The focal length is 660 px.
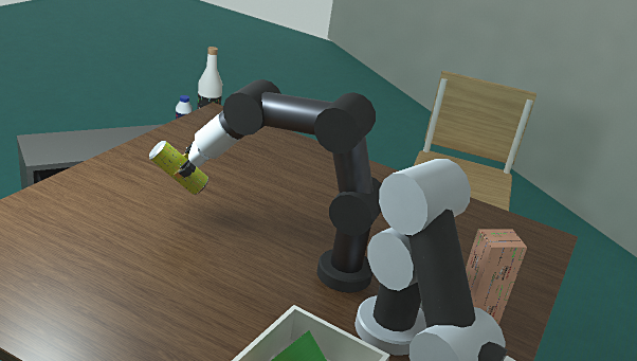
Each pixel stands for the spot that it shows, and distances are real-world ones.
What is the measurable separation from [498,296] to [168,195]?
2.661ft

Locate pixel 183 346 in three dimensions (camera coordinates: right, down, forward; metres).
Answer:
(-0.241, 0.297, 1.185)

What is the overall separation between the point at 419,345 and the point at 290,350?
210 millimetres

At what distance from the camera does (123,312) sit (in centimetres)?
124.0

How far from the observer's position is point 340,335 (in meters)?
1.166

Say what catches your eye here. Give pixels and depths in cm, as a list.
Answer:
- can (174, 164): 145.8 cm
- box (494, 268): 126.3 cm

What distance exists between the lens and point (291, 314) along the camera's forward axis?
1.197 m

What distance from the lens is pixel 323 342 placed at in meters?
1.195

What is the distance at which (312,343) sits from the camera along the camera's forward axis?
1090 mm

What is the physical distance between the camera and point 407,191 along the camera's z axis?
1.100 metres

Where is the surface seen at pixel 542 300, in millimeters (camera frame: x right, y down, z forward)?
(499, 266, 1462)

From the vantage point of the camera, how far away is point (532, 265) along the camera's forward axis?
5.186 feet

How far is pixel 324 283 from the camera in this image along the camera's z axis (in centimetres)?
139.5
